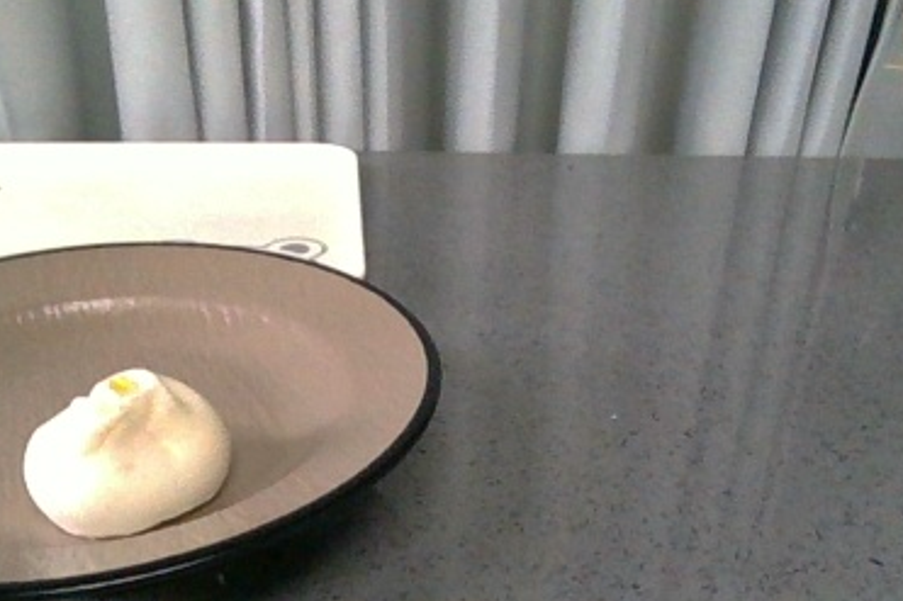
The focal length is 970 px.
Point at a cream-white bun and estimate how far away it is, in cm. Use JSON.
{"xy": [132, 456], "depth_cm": 25.9}
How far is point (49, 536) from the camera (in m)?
0.28
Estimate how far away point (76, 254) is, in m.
0.39
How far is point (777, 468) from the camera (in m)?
0.36
